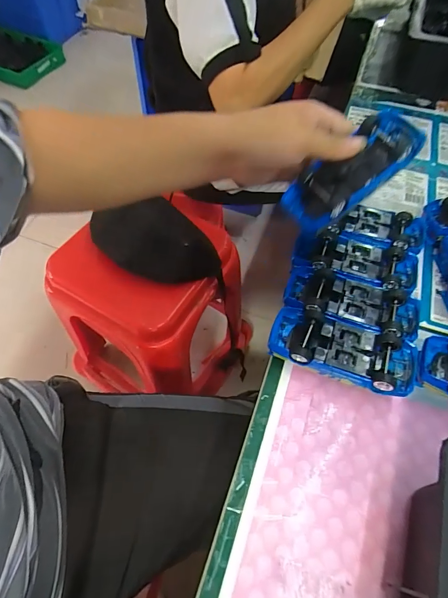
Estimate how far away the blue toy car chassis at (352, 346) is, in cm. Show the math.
Edge pixels: (270, 330), (417, 375)
Physical size ≈ 14.9 cm
Apparent size = sqrt((417 - 270)^2 + (375 - 330)^2) = 154 px
Focal length ≈ 350 px
Depth = focal length * physical size / apparent size = 350 * 14.9 / 154 = 33.9 cm
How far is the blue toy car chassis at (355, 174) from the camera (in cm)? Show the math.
Edge pixels: (293, 220), (411, 124)
Physical size ≈ 14.4 cm
Apparent size = sqrt((411 - 293)^2 + (220 - 124)^2) = 152 px
Depth = focal length * physical size / apparent size = 350 * 14.4 / 152 = 33.2 cm
